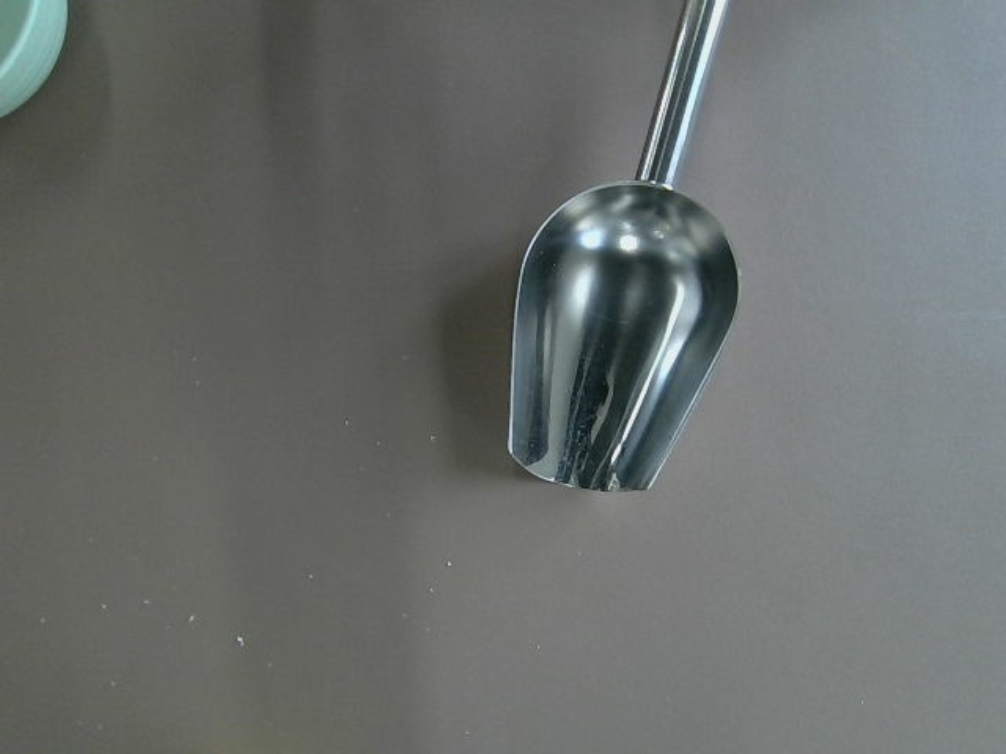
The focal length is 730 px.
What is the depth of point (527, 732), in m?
0.37
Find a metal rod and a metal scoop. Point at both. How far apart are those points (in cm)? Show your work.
Metal rod: pixel (657, 165), depth ~ 31.8 cm
Metal scoop: pixel (626, 291), depth ~ 34.1 cm
Gap in the image plane ~ 5.3 cm
Depth gap = 34.1 - 31.8 = 2.3 cm
Total distance = sqrt(gap in the image plane**2 + depth gap**2) = sqrt(5.3**2 + 2.3**2) = 5.8 cm
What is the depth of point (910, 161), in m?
0.36
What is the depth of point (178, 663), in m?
0.37
